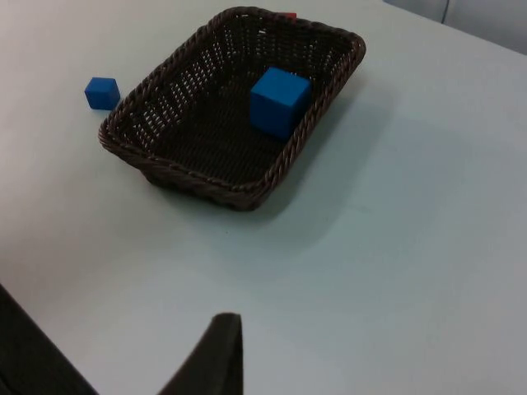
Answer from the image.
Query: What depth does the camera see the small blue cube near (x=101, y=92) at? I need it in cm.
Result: About 59.8 centimetres from the camera.
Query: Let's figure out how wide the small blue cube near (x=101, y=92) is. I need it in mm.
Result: Probably around 40 millimetres.
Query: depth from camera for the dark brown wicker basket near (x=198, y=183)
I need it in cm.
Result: It's 45.0 centimetres away.
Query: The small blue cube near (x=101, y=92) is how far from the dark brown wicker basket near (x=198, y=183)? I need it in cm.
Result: Close to 23.0 centimetres.
